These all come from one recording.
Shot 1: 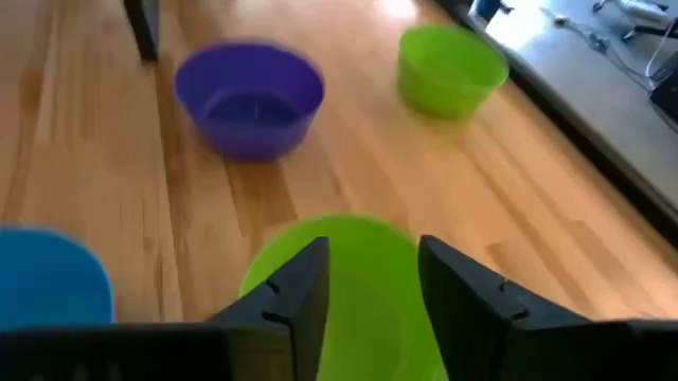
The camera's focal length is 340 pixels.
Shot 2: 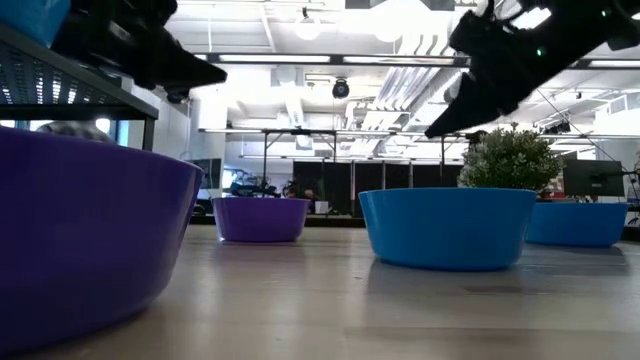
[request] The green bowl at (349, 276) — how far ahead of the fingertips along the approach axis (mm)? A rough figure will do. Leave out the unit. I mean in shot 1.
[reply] 105
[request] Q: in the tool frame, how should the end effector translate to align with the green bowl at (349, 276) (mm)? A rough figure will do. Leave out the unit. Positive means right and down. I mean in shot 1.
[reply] [-7, 82]
